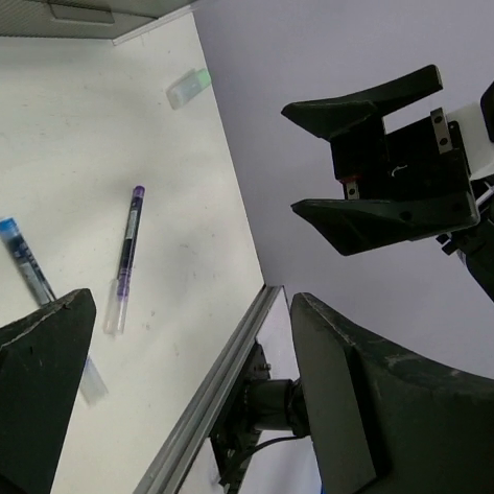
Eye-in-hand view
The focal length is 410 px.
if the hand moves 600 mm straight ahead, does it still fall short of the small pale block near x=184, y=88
no
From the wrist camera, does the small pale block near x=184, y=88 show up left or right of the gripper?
left
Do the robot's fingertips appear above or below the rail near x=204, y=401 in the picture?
above
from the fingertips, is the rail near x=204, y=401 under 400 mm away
yes
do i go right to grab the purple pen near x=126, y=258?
no
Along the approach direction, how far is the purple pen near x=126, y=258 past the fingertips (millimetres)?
138 mm
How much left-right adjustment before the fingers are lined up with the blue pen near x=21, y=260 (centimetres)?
left: 11.0 cm
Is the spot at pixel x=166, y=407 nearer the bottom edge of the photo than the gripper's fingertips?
yes
